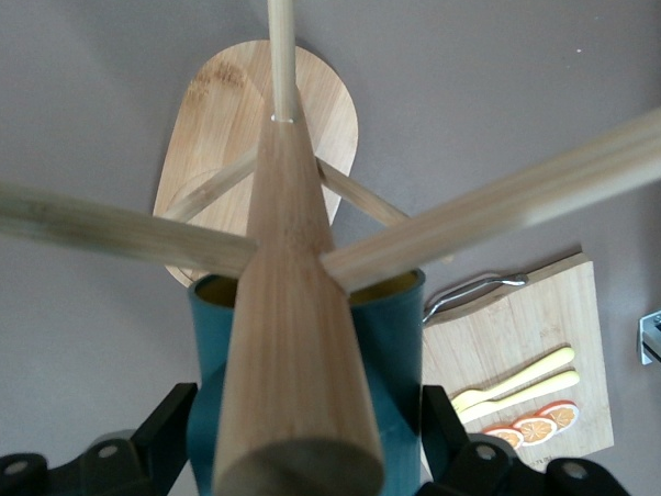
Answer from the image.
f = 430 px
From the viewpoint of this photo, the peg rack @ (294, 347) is seven centimetres away.
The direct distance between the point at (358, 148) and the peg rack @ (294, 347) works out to twenty-eight centimetres.
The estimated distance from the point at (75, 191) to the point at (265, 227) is twenty-nine centimetres.
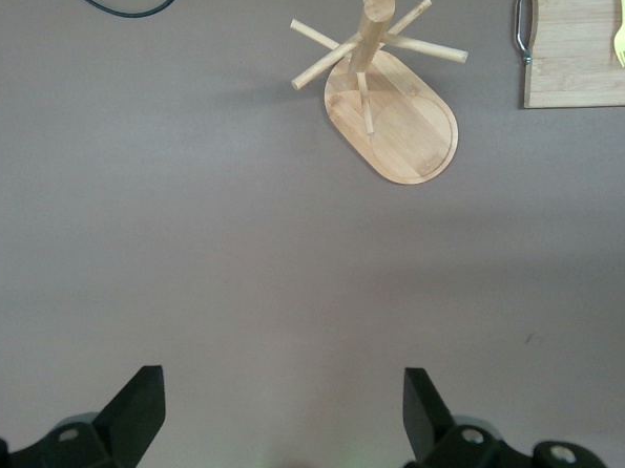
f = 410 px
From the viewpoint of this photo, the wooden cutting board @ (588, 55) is fifty-seven centimetres away.
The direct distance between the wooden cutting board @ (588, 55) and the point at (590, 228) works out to twenty-five centimetres.
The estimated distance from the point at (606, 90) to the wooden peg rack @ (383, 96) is thirty-one centimetres.
